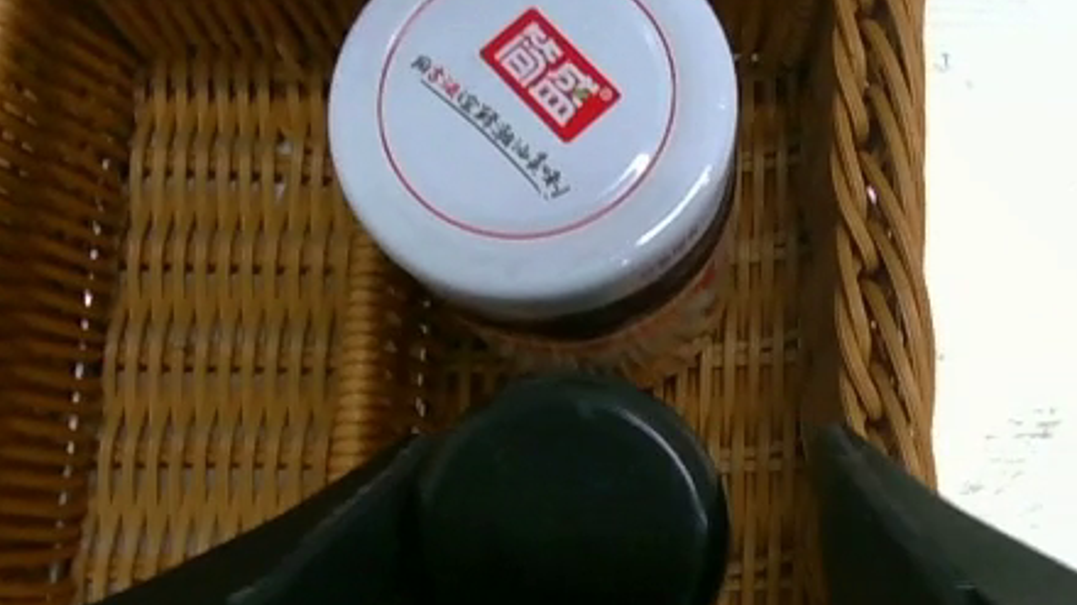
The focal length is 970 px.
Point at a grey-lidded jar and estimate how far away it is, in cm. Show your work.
Location: (537, 123)
Edges: (332, 134), (735, 160)
Size in pixels = sqrt((735 - 332)**2 + (160 - 134)**2) = 404 px
Real size ~ 5.9 cm
Distance = focal length * real size / size in pixels = 970 * 5.9 / 404 = 14.2 cm
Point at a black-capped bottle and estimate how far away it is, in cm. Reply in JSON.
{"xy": [571, 532], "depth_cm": 11.6}
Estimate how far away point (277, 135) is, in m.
0.24
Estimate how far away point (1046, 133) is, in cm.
24.5
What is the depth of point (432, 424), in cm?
22.0
